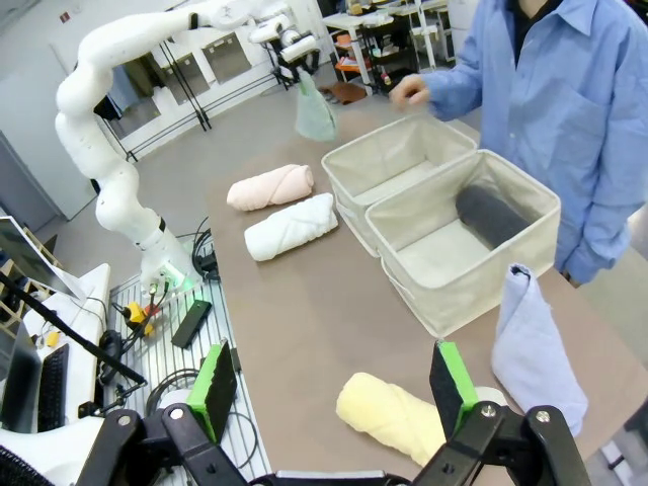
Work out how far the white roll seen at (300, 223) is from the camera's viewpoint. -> 79.3 cm
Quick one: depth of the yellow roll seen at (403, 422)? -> 43.9 cm
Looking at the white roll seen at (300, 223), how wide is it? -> 8.5 cm
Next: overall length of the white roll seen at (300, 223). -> 20.5 cm
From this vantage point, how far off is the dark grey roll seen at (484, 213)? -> 64.3 cm
